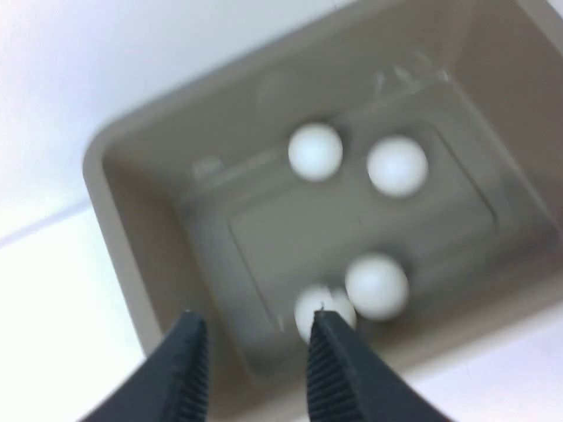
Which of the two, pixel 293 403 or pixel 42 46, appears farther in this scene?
pixel 293 403

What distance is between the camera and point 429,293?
0.376m

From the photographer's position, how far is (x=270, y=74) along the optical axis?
1.126ft

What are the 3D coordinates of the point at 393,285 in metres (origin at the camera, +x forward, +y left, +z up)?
(0.354, -0.073, -0.049)

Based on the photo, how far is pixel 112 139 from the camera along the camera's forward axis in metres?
0.337

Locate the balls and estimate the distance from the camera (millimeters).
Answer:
[376, 285], 354 millimeters

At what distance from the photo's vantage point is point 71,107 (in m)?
0.310

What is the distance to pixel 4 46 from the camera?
0.823 feet

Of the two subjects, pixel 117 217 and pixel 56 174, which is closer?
pixel 117 217

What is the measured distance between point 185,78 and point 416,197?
18.8 cm

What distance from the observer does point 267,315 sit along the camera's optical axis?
15.32 inches

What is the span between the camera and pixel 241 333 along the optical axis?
38.7 centimetres

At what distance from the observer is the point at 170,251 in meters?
0.367

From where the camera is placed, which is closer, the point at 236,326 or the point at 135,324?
the point at 135,324

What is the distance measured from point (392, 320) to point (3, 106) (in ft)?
0.915

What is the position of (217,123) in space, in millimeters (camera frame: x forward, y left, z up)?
(360, 44, 60)

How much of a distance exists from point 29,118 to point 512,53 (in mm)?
313

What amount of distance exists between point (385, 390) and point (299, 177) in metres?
0.338
